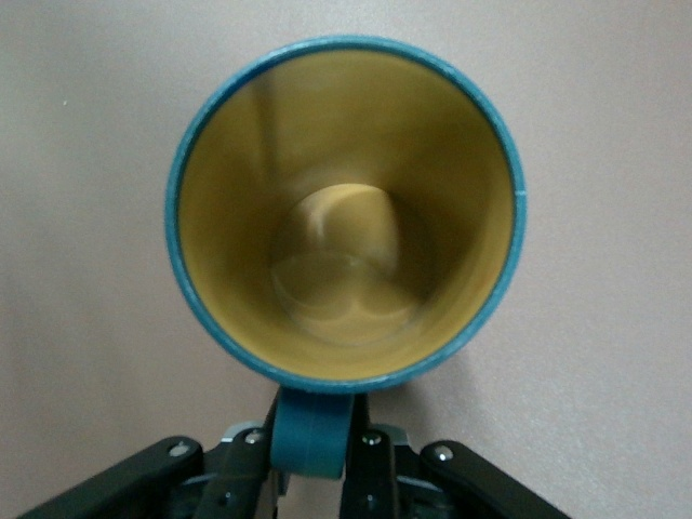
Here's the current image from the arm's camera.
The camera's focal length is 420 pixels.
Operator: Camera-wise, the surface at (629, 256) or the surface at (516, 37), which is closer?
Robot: The surface at (629, 256)
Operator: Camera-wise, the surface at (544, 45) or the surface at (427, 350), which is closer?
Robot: The surface at (427, 350)
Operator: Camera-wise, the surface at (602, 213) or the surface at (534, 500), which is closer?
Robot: The surface at (534, 500)
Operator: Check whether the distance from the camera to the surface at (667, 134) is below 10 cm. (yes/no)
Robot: No
